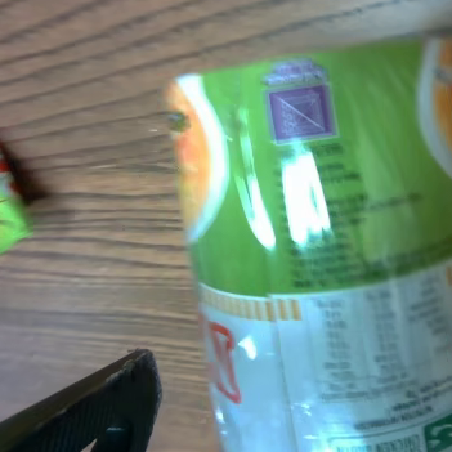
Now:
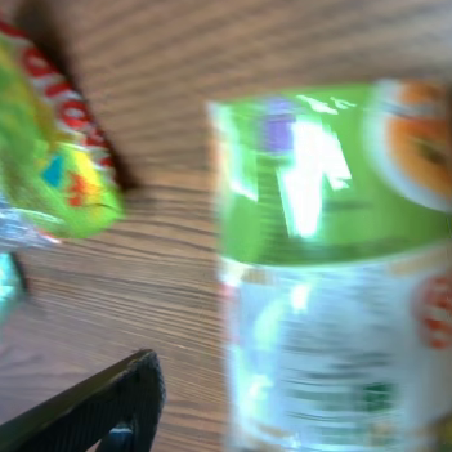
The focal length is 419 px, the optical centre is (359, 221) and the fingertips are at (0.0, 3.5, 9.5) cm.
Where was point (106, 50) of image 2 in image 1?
out of view
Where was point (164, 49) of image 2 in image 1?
[68, 20]
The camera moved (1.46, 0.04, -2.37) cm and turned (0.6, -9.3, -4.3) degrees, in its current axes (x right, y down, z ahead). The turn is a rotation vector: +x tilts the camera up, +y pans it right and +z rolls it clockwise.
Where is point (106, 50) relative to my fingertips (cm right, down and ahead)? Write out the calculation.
In image 1: out of view, so can't triangulate
Depth ≈ 20.4 cm
Right of the camera ≈ -12.5 cm
Down from the camera ≈ -8.4 cm
From the fingertips = (right, down, depth) - fingertips = (-12.5, -8.4, 20.4) - (0.0, 3.5, 9.5) = (-12.5, -11.9, 10.9) cm
Between the fingers? no
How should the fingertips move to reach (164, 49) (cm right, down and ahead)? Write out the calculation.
In image 1: (68, 20)
Lens distortion: small
With the camera's turn undone = (68, 20) rotated by (-0.6, 9.3, 4.3) degrees = (174, 26)
Disparity in y = 26 - 49 = -23 px
Pixels from centre = 26 - 221 = -195 px
Depth = (focal length * move down - pixels from centre * move ahead) / disparity = (419 * 0.04 - (-195) * (-2.37)) / (-23) = (16.76 - 462.15) / (-23) = -445.39 / (-23) = 19.4 cm
Right of the camera = (x - centre x) * depth / focal length = (164 - 359) * 19.4 / 419 = -9.0 cm
Down from the camera = (y - centre y) * depth / focal length = (49 - 221) * 19.4 / 419 = -8.0 cm
From the fingertips = (right, down, depth) - fingertips = (-9.0, -8.0, 19.4) - (0.0, 3.5, 9.5) = (-9.0, -11.5, 9.9) cm
Between the fingers? no
